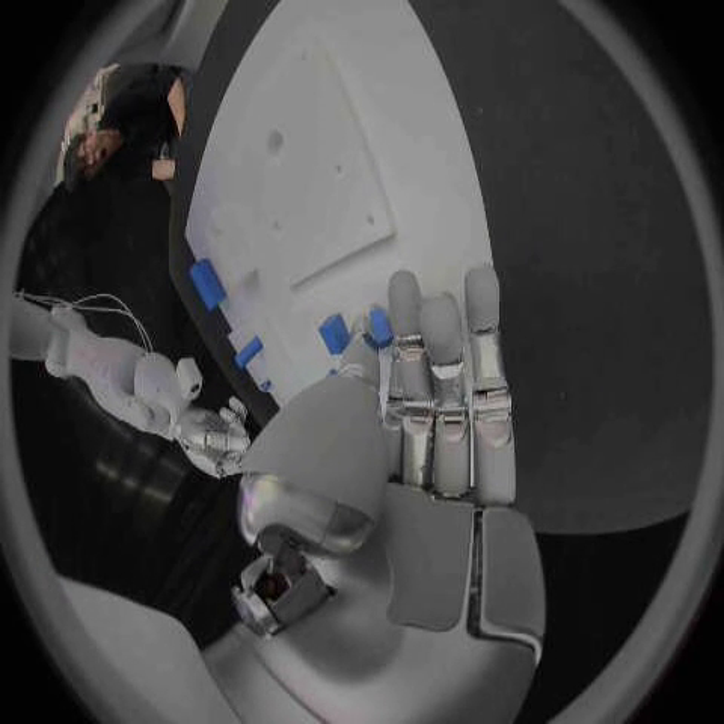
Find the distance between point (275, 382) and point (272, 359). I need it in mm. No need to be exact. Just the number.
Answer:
51
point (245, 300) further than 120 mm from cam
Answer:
Yes
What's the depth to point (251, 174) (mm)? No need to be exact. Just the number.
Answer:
126
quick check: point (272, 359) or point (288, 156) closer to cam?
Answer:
point (288, 156)
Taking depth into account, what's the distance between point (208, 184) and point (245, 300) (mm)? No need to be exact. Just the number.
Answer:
130
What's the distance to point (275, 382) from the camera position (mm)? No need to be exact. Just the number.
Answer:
307
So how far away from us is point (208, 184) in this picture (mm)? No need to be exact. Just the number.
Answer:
156
